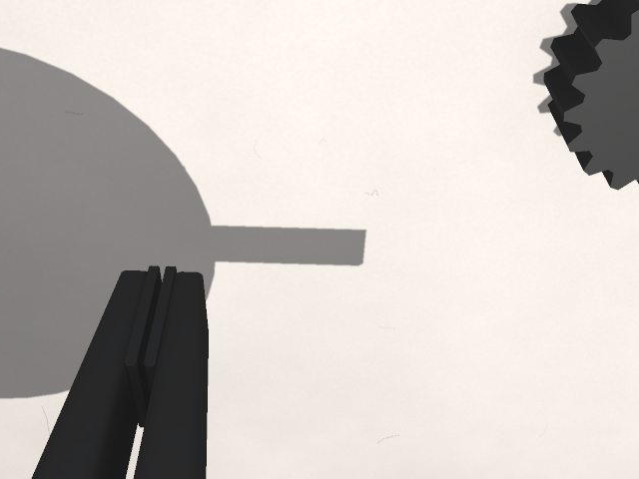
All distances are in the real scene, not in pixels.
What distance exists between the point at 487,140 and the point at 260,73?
0.051 m

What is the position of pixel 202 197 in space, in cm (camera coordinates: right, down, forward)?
(-2.7, -1.0, 16.3)

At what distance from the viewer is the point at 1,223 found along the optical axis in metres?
0.168

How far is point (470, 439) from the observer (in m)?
0.225

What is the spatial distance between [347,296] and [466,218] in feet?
0.124

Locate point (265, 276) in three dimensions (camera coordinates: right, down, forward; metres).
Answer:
(-0.014, 0.010, 0.180)

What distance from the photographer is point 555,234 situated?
170mm

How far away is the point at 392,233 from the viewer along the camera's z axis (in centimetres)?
17.0

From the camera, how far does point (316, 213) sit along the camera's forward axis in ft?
0.545

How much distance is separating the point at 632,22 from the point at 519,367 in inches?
4.34

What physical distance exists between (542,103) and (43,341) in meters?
0.145

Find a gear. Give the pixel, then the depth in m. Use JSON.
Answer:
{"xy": [631, 88], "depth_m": 0.128}

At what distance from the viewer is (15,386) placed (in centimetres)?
20.9

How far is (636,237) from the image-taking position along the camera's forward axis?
0.171m

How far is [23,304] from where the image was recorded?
0.187 metres
